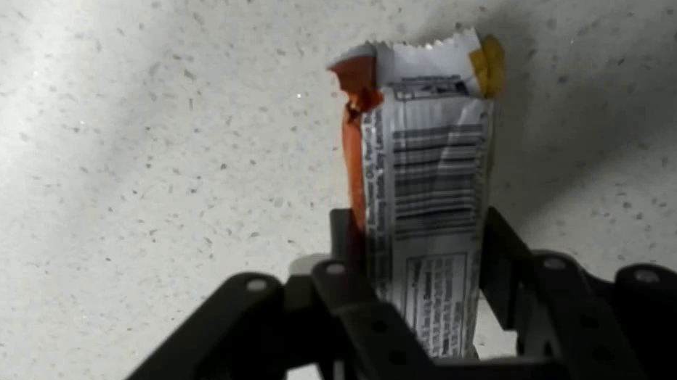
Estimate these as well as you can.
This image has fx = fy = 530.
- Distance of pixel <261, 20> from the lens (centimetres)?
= 16.8
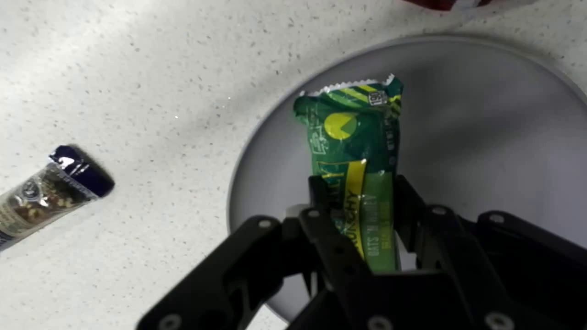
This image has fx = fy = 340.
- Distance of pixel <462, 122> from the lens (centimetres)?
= 21.8
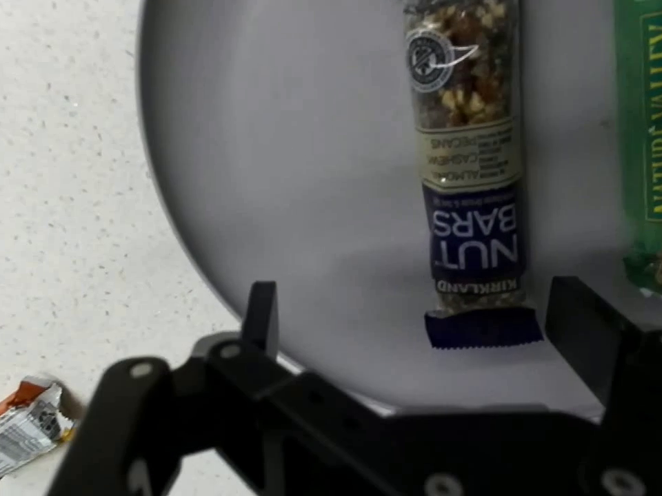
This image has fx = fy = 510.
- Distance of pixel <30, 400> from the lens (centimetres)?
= 29.3
